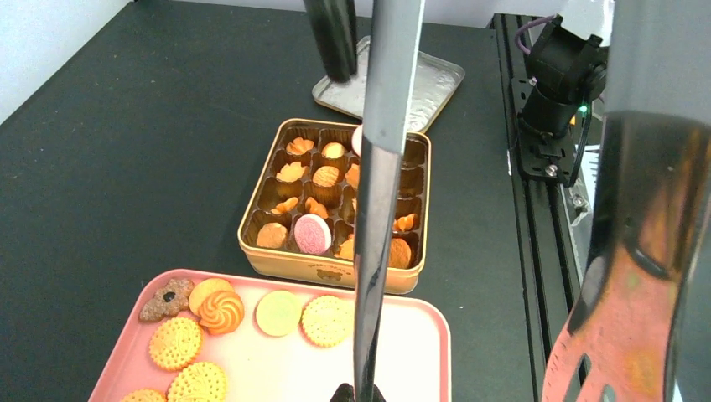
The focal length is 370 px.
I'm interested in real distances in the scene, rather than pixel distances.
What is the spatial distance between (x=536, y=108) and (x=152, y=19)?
2.258 ft

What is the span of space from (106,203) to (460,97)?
0.502m

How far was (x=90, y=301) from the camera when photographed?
36.7 cm

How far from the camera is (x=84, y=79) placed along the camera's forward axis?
1.880 ft

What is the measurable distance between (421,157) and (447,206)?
2.62 inches

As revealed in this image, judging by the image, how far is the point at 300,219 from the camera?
36.4cm

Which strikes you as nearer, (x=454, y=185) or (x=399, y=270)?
(x=399, y=270)

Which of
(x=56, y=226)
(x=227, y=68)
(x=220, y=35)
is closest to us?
(x=56, y=226)

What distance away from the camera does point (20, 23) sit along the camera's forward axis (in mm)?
546

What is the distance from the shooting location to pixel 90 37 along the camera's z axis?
0.667m

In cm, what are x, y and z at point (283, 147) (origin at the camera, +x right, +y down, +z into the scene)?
(-8.9, -6.7, 43.6)

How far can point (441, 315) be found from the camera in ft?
1.149

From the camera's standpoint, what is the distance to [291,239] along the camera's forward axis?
14.47 inches

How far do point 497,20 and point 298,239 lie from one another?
59.3 cm

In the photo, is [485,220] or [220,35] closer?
[485,220]

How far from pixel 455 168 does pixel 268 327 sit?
29.6 centimetres

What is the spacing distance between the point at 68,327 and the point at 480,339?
401 mm

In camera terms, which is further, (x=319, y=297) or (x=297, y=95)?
(x=297, y=95)

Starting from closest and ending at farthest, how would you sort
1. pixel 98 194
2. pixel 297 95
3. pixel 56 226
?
pixel 56 226, pixel 98 194, pixel 297 95

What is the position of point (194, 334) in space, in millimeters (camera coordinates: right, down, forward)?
(-153, 122, 337)

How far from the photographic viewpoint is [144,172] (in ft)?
1.526

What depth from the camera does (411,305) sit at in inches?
14.25

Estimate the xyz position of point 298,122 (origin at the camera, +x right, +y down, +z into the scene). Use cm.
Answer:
(-7.3, -9.9, 44.6)
